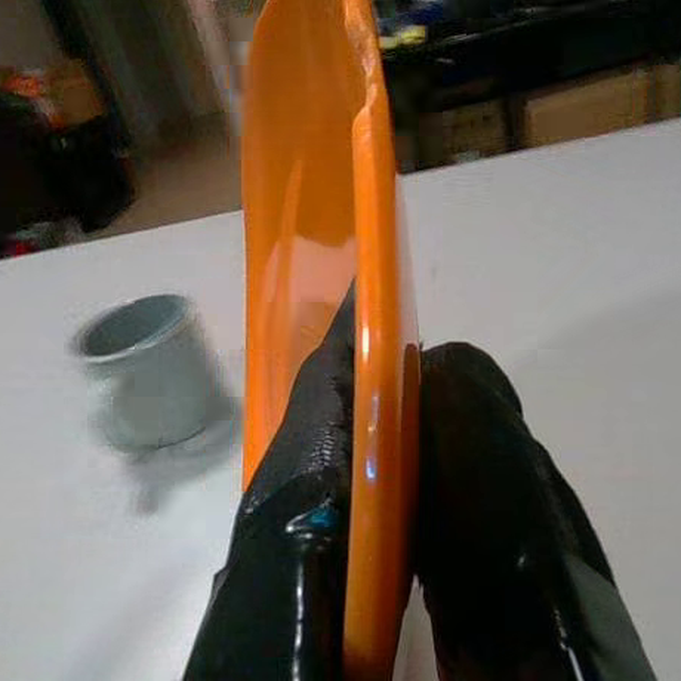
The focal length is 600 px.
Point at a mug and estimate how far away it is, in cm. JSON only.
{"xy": [145, 359], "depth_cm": 35.5}
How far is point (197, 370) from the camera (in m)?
0.39
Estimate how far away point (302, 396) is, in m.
0.07
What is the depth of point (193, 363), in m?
0.38
